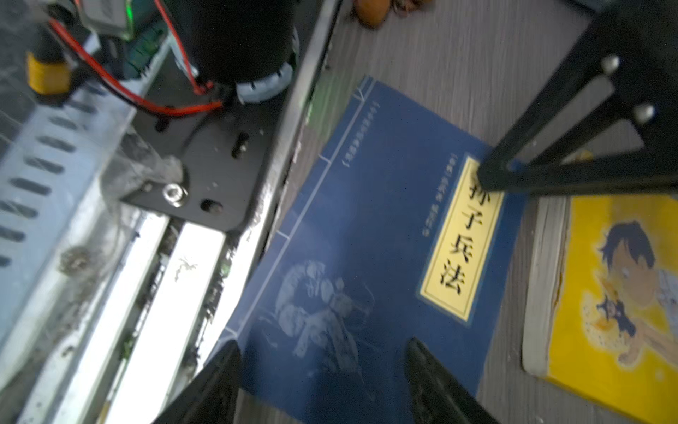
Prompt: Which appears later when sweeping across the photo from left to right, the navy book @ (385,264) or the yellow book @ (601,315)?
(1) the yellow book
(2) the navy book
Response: (1)

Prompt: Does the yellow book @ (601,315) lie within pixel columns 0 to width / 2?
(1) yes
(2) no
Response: (2)

